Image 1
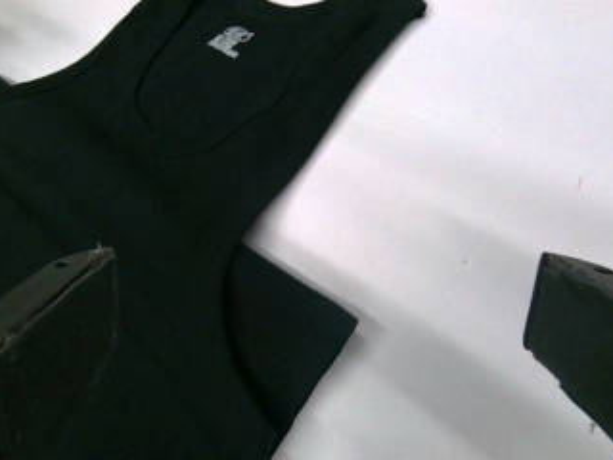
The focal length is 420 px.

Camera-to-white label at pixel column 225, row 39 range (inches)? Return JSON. {"value_in": 10.9}
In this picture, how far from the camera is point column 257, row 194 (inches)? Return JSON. {"value_in": 8.4}
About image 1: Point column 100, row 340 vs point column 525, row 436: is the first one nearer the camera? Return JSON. {"value": true}
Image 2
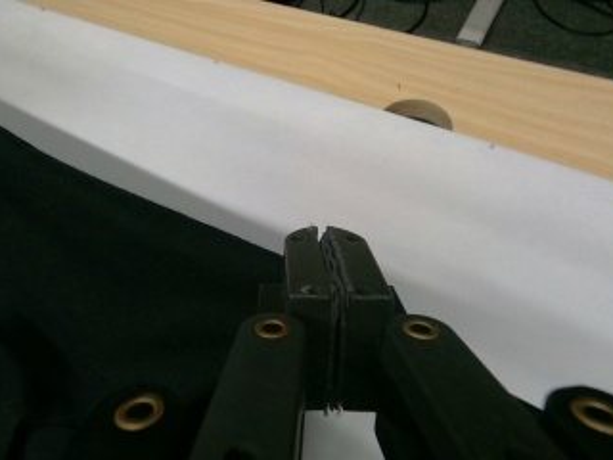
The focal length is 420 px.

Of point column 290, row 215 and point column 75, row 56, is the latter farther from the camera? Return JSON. {"value": true}
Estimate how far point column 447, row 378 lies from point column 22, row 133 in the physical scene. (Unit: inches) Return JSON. {"value_in": 13.3}
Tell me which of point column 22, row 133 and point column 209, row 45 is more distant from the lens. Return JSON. {"value": "point column 209, row 45"}
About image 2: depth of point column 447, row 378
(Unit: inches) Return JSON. {"value_in": 2.4}
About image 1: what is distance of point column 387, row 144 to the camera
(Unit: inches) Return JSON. {"value_in": 8.5}
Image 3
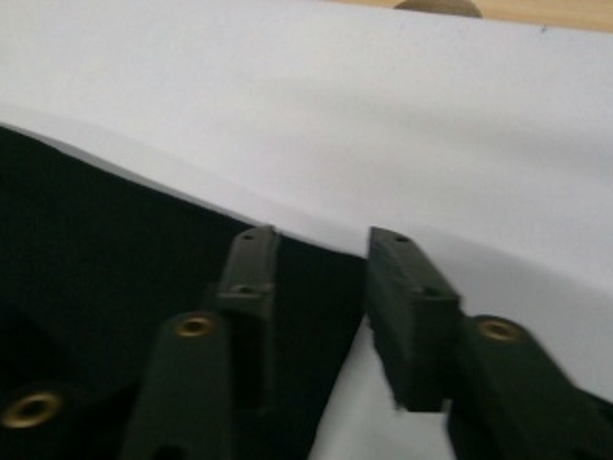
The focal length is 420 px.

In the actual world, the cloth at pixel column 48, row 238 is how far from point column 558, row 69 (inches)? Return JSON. {"value_in": 8.7}
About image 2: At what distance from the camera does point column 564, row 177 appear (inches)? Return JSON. {"value_in": 9.1}
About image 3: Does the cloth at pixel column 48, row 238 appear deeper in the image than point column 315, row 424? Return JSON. {"value": true}
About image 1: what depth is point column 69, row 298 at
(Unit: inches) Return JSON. {"value_in": 2.6}
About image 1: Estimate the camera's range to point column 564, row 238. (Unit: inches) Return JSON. {"value_in": 7.0}
